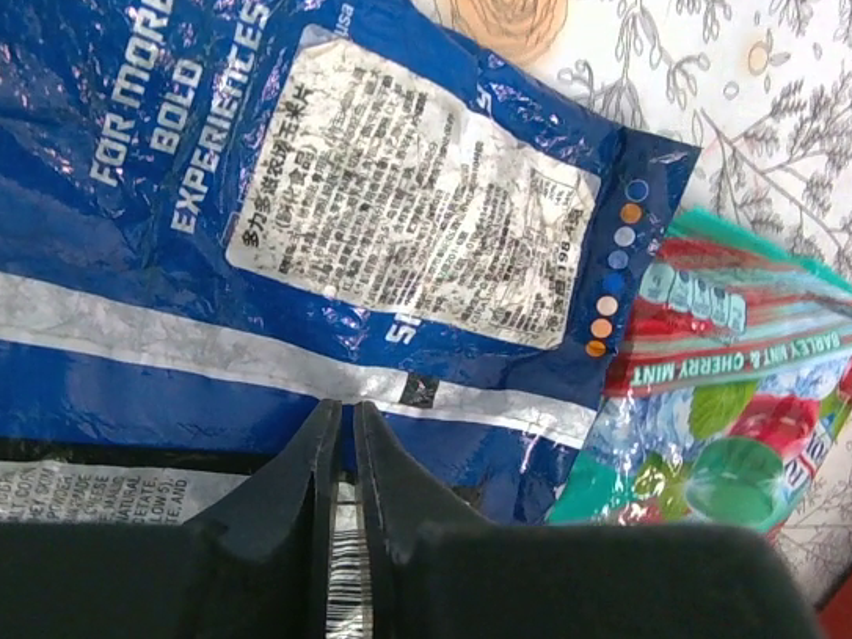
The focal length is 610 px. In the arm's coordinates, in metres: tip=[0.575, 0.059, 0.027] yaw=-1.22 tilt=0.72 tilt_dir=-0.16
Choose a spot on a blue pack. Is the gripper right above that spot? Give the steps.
Blue pack: at (200, 192)
Where the gripper would land: (343, 409)
Gap right in the image ~ -0.033 m
Gap up in the image ~ 0.053 m
Image right, in the arm's axes = (cos(yaw), sin(yaw)) = (cos(-1.22), sin(-1.22)) = (0.344, -0.939)
Image up, in the arm's axes = (-sin(yaw), cos(yaw)) = (0.939, 0.344)
Move = gap right * image right + gap up * image up = -0.033 * (0.344, -0.939) + 0.053 * (0.939, 0.344) = (0.038, 0.049) m
Target = tip + move = (0.575, 0.059) + (0.038, 0.049) = (0.613, 0.108) m
Distance to move = sqrt(0.038**2 + 0.049**2) = 0.062 m
Lined up (within 0.02 m)? 0.062 >= 0.02, so no
